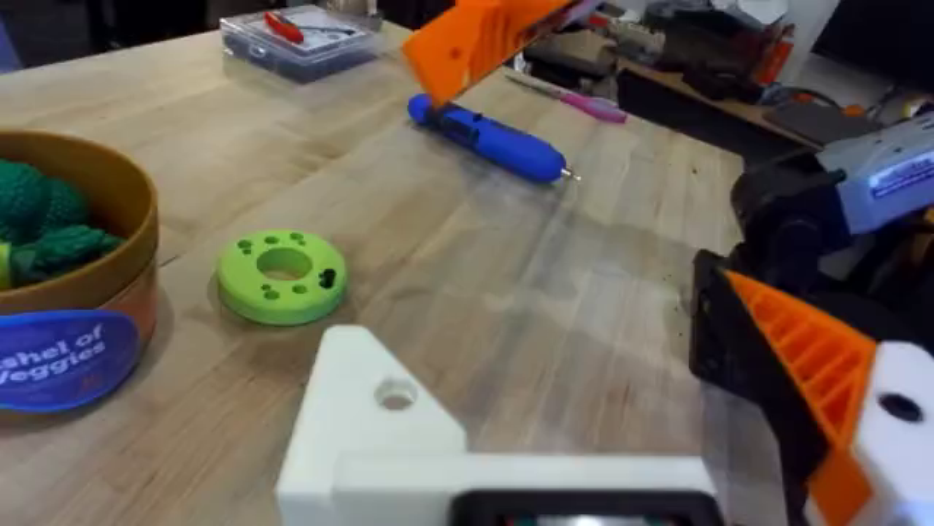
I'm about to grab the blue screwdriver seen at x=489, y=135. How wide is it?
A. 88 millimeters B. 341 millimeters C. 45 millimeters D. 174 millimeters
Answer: C. 45 millimeters
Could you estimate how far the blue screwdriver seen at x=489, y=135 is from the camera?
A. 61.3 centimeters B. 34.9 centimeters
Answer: A. 61.3 centimeters
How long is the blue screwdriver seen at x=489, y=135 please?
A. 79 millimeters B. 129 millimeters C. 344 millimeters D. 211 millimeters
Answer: D. 211 millimeters
